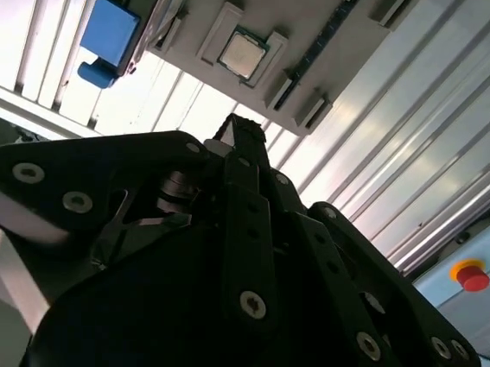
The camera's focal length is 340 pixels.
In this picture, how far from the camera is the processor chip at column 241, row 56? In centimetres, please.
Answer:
Roughly 30.6 centimetres from the viewpoint.
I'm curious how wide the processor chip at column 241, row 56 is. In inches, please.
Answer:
I'd estimate 1.3 inches.
